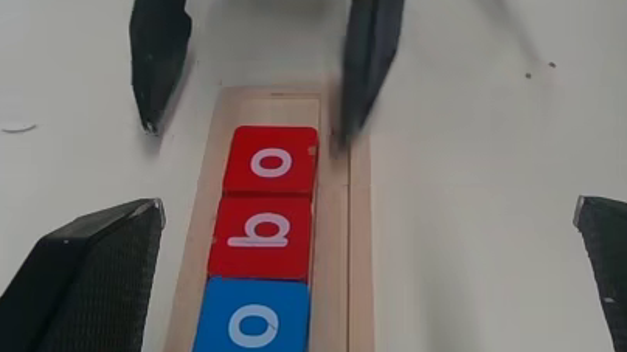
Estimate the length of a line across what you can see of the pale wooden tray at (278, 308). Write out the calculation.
Real size ≈ 6.0 cm
Edges: (174, 308), (373, 308)
Size in the image = 373 − 174 = 199 px
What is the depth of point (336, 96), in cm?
23.8
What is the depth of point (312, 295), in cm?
18.3
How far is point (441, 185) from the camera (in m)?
0.213
